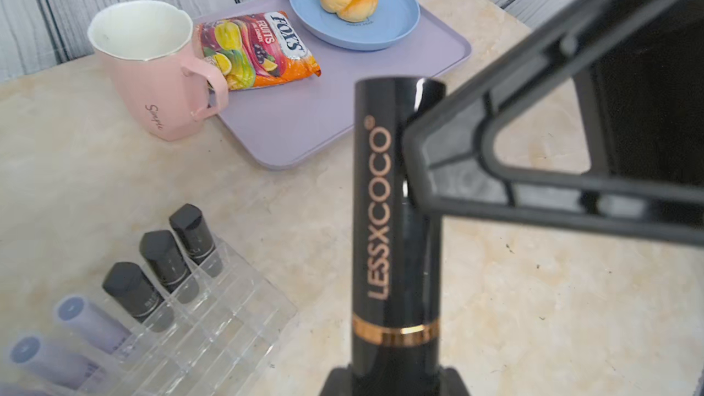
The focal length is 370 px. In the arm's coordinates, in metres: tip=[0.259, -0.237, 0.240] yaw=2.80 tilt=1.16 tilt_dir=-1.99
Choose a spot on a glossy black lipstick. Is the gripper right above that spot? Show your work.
Glossy black lipstick: at (393, 246)
Going straight down, the gripper lands at: (382, 377)
Offset right in the picture ≈ -0.004 m
Offset up in the picture ≈ 0.014 m
Picture right, in the arm's axes = (cos(yaw), sin(yaw)) = (cos(2.80), sin(2.80)) = (-0.942, 0.335)
Picture up, in the arm's axes = (-sin(yaw), cos(yaw)) = (-0.335, -0.942)
Move = offset right × picture right + offset up × picture up = -0.004 × (-0.942, 0.335) + 0.014 × (-0.335, -0.942) = (-0.001, -0.015) m
Target = tip + move = (0.259, -0.237) + (-0.001, -0.015) = (0.258, -0.252) m
Length of the move = √((-0.001)² + (-0.015)²) = 0.015 m
Lined up (within 0.02 m)? 0.015 < 0.02, so yes
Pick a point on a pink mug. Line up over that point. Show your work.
Pink mug: at (149, 75)
Going straight down, the gripper lands at: (382, 377)
Offset right in the picture ≈ -0.181 m
Offset up in the picture ≈ 0.238 m
Picture right, in the arm's axes = (cos(yaw), sin(yaw)) = (cos(2.80), sin(2.80)) = (-0.942, 0.335)
Picture up, in the arm's axes = (-sin(yaw), cos(yaw)) = (-0.335, -0.942)
Move = offset right × picture right + offset up × picture up = -0.181 × (-0.942, 0.335) + 0.238 × (-0.335, -0.942) = (0.091, -0.285) m
Target = tip + move = (0.259, -0.237) + (0.091, -0.285) = (0.350, -0.522) m
Length of the move = √(0.091² + (-0.285)²) = 0.299 m
Lined up to begin with (within 0.02 m)? 0.299 ≥ 0.02, so no
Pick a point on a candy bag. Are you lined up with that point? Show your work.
Candy bag: at (257, 48)
Going straight down, the gripper lands at: (382, 377)
Offset right in the picture ≈ -0.119 m
Offset up in the picture ≈ 0.358 m
Picture right, in the arm's axes = (cos(yaw), sin(yaw)) = (cos(2.80), sin(2.80)) = (-0.942, 0.335)
Picture up, in the arm's axes = (-sin(yaw), cos(yaw)) = (-0.335, -0.942)
Move = offset right × picture right + offset up × picture up = -0.119 × (-0.942, 0.335) + 0.358 × (-0.335, -0.942) = (-0.008, -0.377) m
Target = tip + move = (0.259, -0.237) + (-0.008, -0.377) = (0.251, -0.614) m
Length of the move = √((-0.008)² + (-0.377)²) = 0.377 m
Lined up (within 0.02 m)? 0.377 ≥ 0.02, so no
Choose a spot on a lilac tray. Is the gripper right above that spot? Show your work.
Lilac tray: at (326, 104)
Going straight down, the gripper lands at: (382, 377)
Offset right in the picture ≈ -0.031 m
Offset up in the picture ≈ 0.320 m
Picture right, in the arm's axes = (cos(yaw), sin(yaw)) = (cos(2.80), sin(2.80)) = (-0.942, 0.335)
Picture up, in the arm's axes = (-sin(yaw), cos(yaw)) = (-0.335, -0.942)
Move = offset right × picture right + offset up × picture up = -0.031 × (-0.942, 0.335) + 0.320 × (-0.335, -0.942) = (-0.078, -0.312) m
Target = tip + move = (0.259, -0.237) + (-0.078, -0.312) = (0.181, -0.549) m
Length of the move = √((-0.078)² + (-0.312)²) = 0.322 m
Lined up (within 0.02 m)? 0.322 ≥ 0.02, so no
